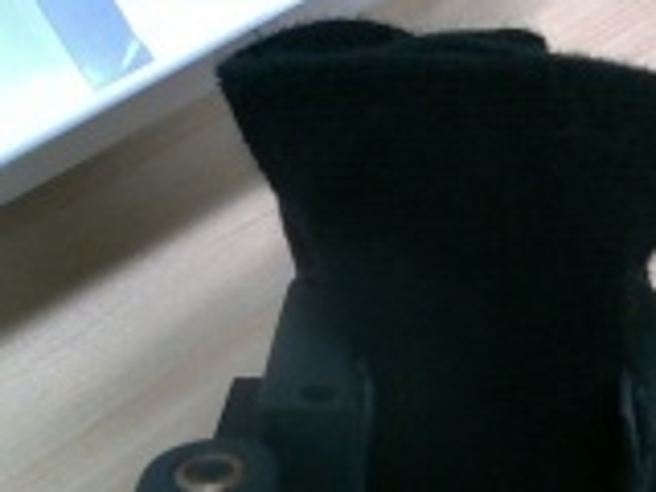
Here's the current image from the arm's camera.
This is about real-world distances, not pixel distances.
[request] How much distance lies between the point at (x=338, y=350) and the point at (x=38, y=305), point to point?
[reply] Roughly 126 millimetres
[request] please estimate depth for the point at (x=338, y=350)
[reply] Roughly 83 millimetres
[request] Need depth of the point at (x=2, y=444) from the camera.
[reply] Roughly 188 millimetres
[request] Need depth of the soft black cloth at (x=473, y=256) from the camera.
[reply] Roughly 74 millimetres
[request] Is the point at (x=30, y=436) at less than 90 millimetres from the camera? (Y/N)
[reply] N
